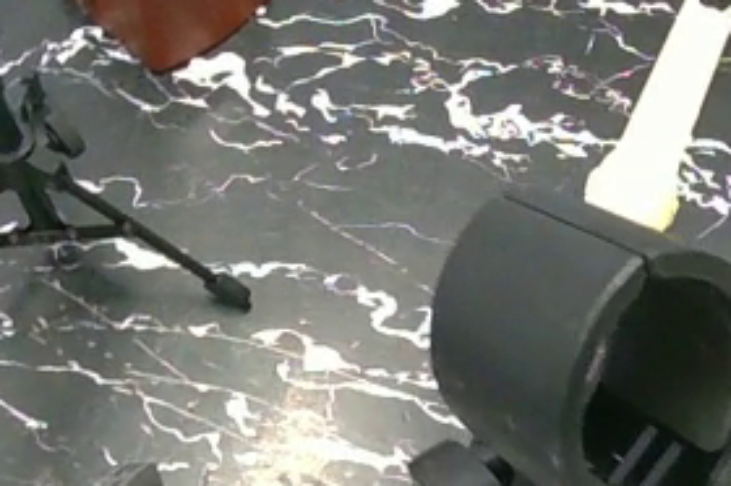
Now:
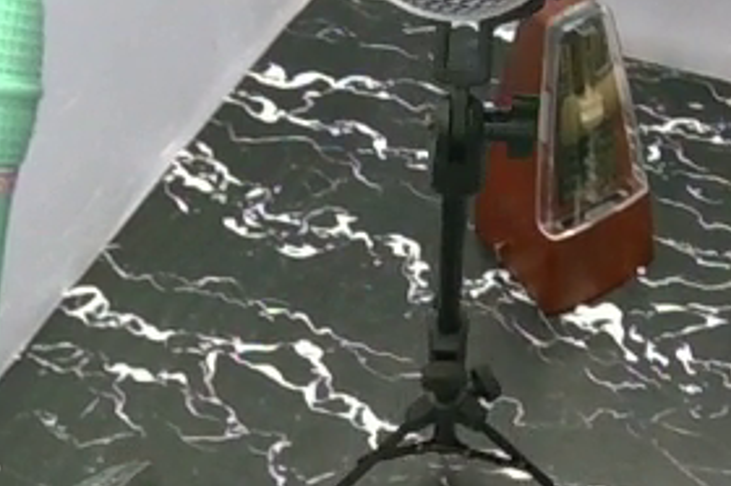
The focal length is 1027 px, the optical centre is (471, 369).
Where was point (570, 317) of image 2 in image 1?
[184, 74]
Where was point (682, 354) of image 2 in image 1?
[319, 100]
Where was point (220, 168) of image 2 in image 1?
out of view
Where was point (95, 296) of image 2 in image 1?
out of view
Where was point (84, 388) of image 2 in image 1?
out of view
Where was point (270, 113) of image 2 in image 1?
out of view
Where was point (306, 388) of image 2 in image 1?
out of view
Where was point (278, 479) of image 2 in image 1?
out of view
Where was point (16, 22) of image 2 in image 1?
out of view
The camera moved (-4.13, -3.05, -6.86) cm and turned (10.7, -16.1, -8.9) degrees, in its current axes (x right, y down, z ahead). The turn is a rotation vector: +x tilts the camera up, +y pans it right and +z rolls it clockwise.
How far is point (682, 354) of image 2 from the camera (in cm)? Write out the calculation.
Same point in image 1: (319, 100)
Lens distortion: small
Without the rotation = (319, 100) rotated by (-10.7, 16.1, 8.9) degrees = (637, 300)
Shift in y = 300 - 354 = -54 px
Pixels from centre = 300 - 369 = -69 px
Depth = (focal length * move down - pixels from centre * move ahead) / shift = (1027 * (-3.05) - (-69) * (-6.86)) / (-54) = (-3132.35 - 473.34) / (-54) = -3605.69 / (-54) = 66.8 cm
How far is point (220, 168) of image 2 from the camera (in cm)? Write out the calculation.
Same point in image 1: out of view, so can't triangulate
Depth: about 78.3 cm
